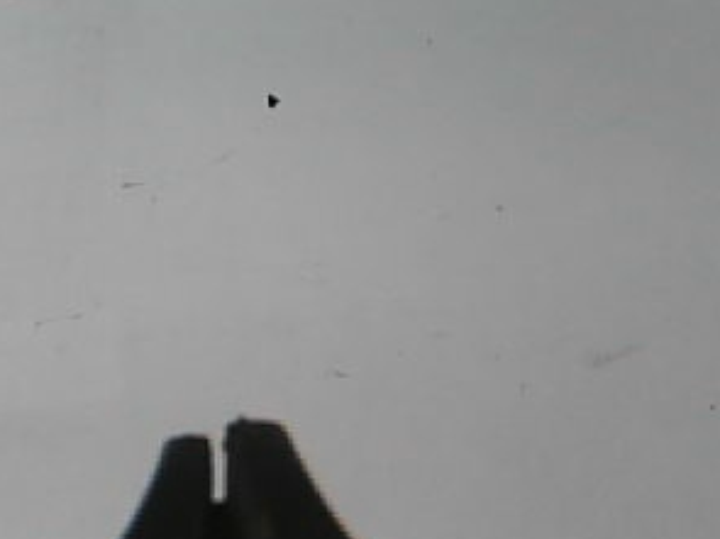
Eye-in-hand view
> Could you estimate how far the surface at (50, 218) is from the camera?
Depth: 38.8 centimetres.
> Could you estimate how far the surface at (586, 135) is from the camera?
Depth: 41.6 centimetres.
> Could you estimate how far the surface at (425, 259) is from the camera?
Depth: 39.2 centimetres.
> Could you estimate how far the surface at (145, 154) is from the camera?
Depth: 40.1 centimetres.
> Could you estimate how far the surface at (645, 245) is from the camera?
Depth: 40.0 centimetres.
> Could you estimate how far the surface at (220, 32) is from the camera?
Depth: 42.4 centimetres.
